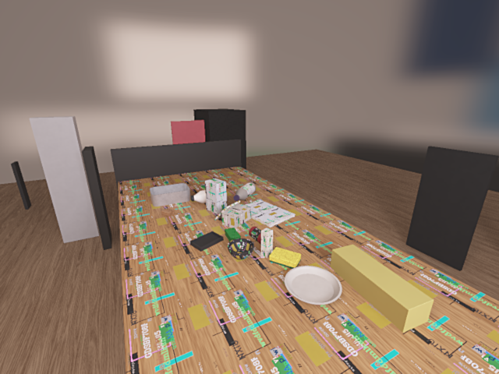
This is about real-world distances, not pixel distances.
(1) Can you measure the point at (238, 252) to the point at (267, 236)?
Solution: 126 millimetres
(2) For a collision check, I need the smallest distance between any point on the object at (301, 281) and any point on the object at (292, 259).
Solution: 11 millimetres
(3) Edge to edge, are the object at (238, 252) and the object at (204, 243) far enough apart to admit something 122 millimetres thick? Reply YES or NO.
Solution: NO
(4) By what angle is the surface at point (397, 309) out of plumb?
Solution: 0°
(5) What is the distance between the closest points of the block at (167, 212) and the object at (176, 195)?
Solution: 91 millimetres
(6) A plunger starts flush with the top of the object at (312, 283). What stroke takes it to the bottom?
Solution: 13 millimetres
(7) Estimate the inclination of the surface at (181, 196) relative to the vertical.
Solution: 0°
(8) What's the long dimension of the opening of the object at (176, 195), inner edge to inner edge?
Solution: 185 millimetres
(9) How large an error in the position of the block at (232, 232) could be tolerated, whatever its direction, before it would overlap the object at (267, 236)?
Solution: 110 millimetres
